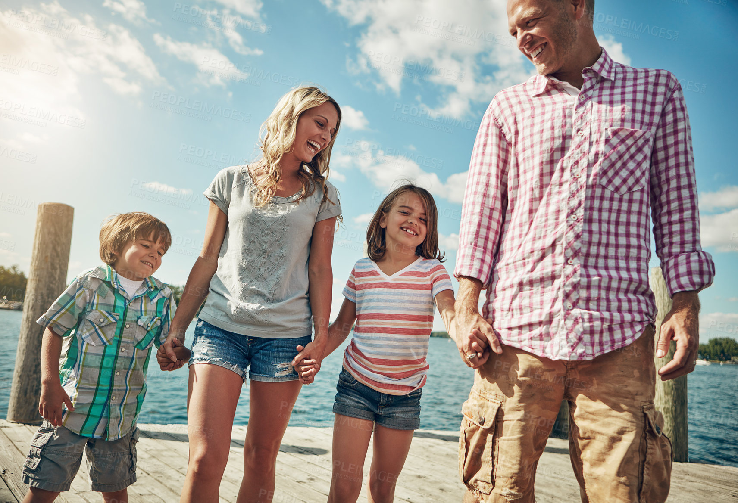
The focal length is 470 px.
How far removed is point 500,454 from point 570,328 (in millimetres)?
442

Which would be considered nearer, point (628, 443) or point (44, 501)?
point (628, 443)

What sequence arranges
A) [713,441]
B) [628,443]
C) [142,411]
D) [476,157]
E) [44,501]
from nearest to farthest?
[628,443], [476,157], [44,501], [142,411], [713,441]

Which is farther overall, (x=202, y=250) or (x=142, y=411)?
(x=142, y=411)

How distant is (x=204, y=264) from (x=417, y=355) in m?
1.06

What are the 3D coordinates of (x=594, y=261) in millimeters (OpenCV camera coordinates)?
(675, 29, 1394)

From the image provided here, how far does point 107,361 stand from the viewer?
212 cm

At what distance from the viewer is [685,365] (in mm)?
1296

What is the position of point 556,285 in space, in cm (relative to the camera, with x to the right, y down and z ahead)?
(56, 10, 140)

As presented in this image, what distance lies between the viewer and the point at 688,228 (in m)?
1.40

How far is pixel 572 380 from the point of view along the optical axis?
1396 millimetres

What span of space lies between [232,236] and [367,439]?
1081mm

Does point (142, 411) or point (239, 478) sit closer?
point (239, 478)

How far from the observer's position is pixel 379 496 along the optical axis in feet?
6.72

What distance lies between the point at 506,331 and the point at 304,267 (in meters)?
1.01

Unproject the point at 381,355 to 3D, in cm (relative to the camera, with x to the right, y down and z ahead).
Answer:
(6, 47, 212)

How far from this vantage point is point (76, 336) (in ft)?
6.95

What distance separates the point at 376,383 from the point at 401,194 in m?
0.99

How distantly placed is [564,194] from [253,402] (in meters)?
1.47

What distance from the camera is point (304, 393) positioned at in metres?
25.0

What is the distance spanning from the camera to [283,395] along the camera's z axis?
195 cm

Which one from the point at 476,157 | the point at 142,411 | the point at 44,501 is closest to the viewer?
the point at 476,157

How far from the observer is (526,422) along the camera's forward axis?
54.9 inches
